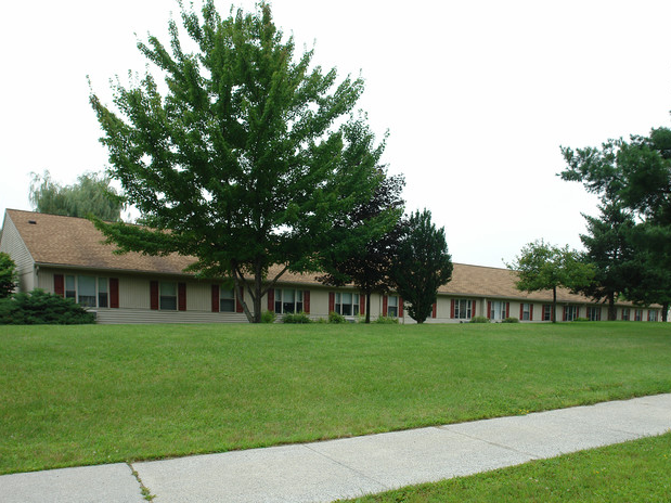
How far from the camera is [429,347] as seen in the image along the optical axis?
1334 cm

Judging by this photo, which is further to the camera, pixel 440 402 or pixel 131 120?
pixel 131 120

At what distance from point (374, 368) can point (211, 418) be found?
13.9ft

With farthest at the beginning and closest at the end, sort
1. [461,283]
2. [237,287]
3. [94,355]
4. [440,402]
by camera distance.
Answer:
[461,283], [237,287], [94,355], [440,402]

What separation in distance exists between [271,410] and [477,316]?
1338 inches

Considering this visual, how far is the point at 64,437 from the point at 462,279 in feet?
123

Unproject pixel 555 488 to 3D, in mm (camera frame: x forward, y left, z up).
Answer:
(4584, -1927, -2074)

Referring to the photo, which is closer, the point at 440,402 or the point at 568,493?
the point at 568,493

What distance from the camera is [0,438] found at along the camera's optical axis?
594 cm

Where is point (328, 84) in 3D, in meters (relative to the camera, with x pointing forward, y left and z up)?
(21.01, 0.26, 6.74)

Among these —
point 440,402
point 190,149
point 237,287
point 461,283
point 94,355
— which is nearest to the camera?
point 440,402

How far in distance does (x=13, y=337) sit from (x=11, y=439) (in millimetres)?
6324

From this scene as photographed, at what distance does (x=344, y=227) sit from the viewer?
21.5m

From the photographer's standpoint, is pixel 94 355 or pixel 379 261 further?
pixel 379 261

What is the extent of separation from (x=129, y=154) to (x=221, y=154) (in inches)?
128

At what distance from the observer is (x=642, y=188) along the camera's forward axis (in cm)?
1828

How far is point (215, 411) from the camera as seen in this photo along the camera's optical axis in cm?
728

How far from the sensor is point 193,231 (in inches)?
754

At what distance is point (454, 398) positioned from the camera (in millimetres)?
8581

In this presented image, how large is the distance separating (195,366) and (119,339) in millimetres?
3085

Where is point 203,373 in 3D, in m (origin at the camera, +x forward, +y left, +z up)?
(9.12, 2.31, -2.13)

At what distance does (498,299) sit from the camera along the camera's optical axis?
4110 centimetres

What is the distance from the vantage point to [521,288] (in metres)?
34.0
